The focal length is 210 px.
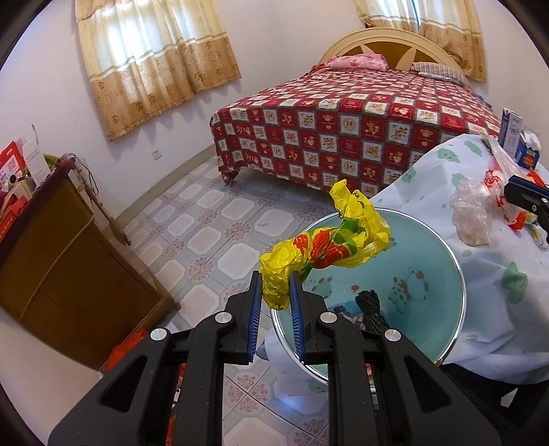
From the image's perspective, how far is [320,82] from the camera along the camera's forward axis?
3.777 feet

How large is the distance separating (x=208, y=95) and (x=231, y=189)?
1.171m

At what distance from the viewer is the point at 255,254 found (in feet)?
3.417

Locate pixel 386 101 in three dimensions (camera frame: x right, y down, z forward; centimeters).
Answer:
(40.9, -45.6, 60.2)

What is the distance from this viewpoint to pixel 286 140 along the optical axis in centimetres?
95.4

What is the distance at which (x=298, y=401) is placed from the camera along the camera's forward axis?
528 mm

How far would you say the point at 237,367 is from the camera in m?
0.654

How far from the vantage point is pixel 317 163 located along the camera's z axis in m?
0.938

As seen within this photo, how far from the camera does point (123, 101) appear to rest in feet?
3.752

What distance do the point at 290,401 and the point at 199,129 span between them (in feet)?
7.297

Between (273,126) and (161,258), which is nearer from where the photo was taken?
(273,126)

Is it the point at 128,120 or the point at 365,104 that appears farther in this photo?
the point at 128,120

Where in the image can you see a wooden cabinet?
(51, 254)

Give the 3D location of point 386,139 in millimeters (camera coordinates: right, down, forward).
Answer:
(402, -311, 641)

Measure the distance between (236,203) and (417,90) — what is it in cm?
132.6

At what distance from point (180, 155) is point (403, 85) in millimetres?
1943

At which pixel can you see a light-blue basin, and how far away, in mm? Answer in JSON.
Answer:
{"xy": [422, 274], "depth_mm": 239}

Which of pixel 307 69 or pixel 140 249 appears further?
pixel 307 69

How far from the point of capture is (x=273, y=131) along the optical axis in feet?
3.165
